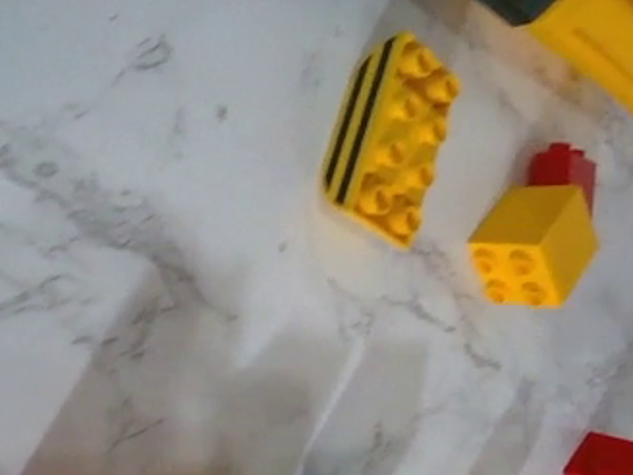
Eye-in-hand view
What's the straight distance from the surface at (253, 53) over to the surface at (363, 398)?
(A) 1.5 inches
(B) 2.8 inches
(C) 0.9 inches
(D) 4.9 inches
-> (D) 4.9 inches
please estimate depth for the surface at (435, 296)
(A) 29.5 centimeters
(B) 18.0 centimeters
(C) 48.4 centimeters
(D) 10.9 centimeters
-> (A) 29.5 centimeters
